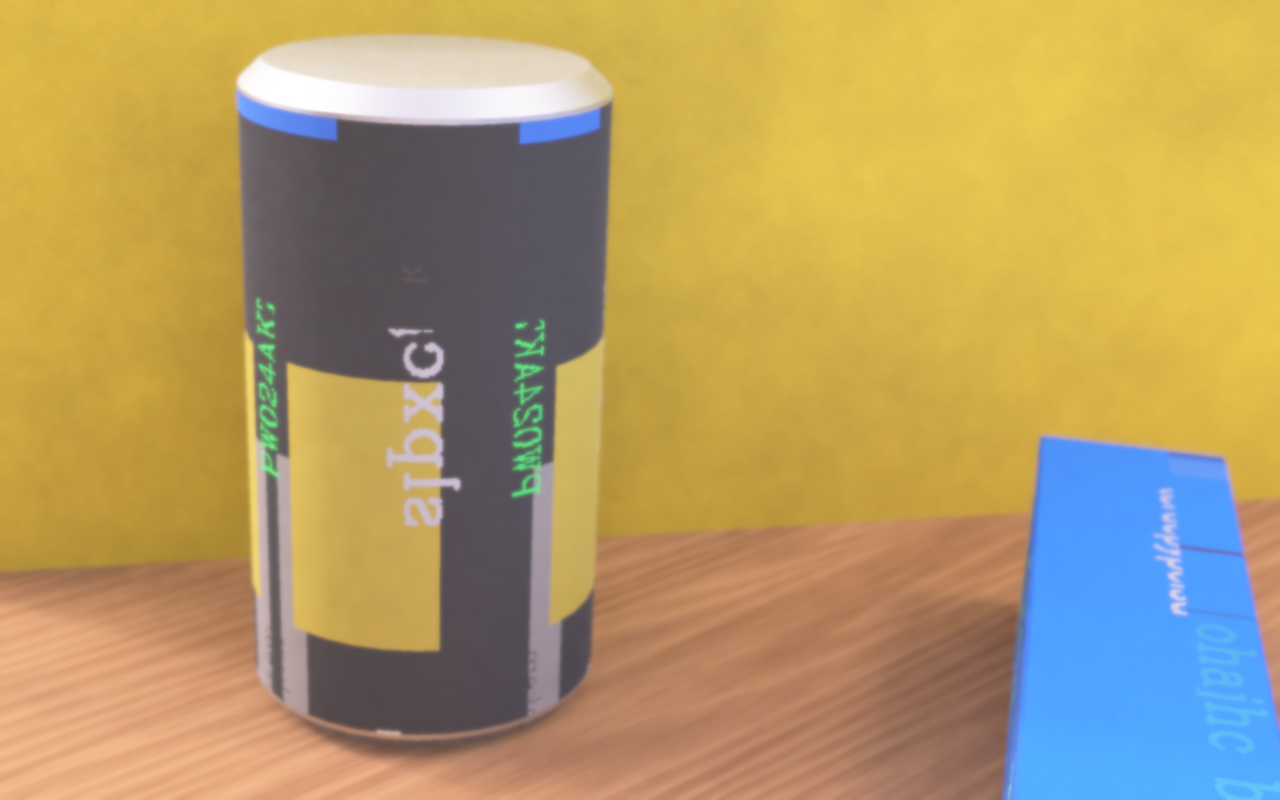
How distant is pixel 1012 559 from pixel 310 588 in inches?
7.02

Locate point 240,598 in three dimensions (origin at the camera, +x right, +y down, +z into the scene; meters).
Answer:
(-0.086, 0.043, 0.388)

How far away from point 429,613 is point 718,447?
0.123m

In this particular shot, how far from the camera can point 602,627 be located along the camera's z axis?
38.3 centimetres

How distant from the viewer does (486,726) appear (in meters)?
0.331

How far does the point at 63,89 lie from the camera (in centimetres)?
36.4

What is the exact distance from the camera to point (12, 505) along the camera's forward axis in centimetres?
39.1

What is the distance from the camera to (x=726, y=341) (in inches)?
16.43

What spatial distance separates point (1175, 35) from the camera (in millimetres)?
417

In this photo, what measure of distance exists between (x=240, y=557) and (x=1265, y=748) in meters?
0.231

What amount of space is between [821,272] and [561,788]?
5.81 inches

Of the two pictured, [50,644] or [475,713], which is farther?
[50,644]

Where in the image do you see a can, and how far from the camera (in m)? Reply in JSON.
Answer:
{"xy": [423, 378], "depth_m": 0.305}

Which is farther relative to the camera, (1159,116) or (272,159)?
(1159,116)

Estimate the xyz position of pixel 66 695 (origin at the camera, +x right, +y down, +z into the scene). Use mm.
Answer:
(-110, 57, 346)

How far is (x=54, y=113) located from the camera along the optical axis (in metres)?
0.366

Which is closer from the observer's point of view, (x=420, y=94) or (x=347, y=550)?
(x=420, y=94)

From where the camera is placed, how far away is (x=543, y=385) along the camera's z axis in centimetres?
31.5
